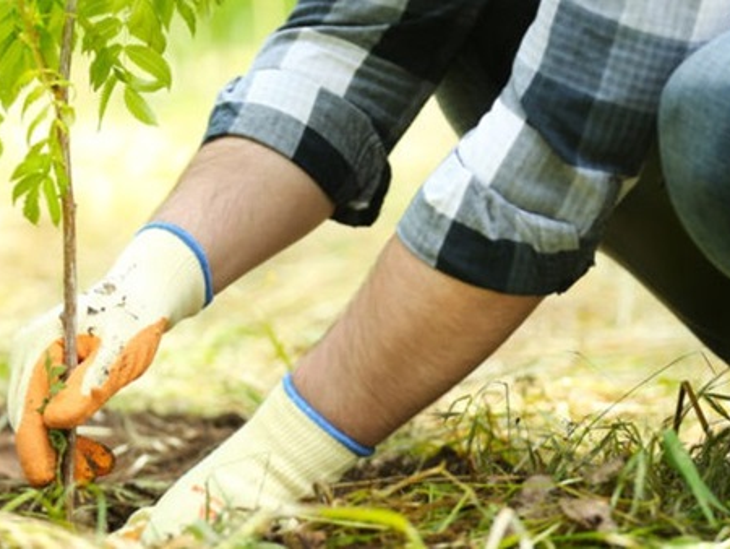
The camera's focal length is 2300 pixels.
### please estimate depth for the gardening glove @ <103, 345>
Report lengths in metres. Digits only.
1.62

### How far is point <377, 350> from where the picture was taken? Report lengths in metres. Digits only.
1.57

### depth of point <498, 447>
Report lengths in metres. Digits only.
1.79

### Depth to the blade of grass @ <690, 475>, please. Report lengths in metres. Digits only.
1.47

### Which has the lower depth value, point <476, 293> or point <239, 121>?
point <476, 293>

